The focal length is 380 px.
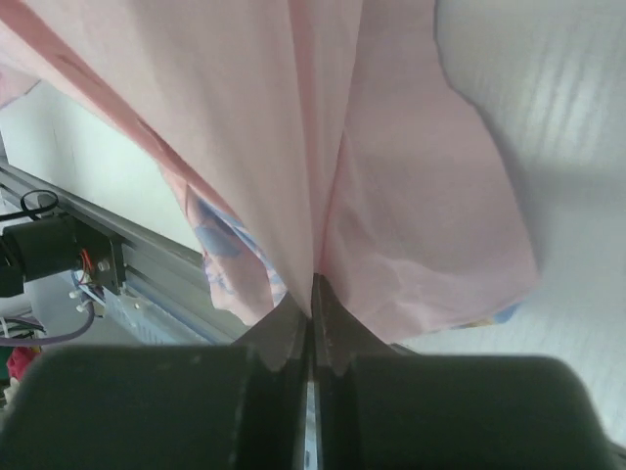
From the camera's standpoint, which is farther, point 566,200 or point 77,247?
point 77,247

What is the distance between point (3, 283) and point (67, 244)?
6.8cm

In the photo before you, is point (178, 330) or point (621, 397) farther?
point (178, 330)

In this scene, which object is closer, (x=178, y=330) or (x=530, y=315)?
(x=530, y=315)

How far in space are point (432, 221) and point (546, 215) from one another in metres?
0.04

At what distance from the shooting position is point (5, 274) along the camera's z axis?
0.37 meters

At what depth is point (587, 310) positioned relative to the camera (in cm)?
15.7

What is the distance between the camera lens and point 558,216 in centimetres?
15.3

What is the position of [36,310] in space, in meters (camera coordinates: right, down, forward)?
(-0.496, 0.137, 0.669)

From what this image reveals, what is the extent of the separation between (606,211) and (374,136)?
3.83 inches

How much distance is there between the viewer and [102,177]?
0.37m

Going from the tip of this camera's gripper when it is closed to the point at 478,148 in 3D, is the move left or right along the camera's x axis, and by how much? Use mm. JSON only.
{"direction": "right", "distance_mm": 71}

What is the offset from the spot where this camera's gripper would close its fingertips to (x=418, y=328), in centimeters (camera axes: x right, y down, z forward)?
(5.2, 2.8, 3.5)

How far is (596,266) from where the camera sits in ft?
0.49

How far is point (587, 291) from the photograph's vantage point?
0.15 meters

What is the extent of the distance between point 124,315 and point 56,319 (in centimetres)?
28.7

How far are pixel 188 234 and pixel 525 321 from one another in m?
0.24

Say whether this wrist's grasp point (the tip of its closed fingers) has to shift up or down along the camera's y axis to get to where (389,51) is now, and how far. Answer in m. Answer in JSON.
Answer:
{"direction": "up", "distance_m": 0.097}

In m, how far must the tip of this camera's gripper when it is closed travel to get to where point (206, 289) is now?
0.18

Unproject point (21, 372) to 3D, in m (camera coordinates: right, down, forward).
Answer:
(-0.557, 0.263, 0.710)

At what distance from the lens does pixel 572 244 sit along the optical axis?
0.15 m

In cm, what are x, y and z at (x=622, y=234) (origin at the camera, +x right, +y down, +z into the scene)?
(11.8, 0.0, 14.3)

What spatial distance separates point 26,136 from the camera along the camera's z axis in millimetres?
477

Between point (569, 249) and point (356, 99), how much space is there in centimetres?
11.1

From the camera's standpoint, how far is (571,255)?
0.505ft
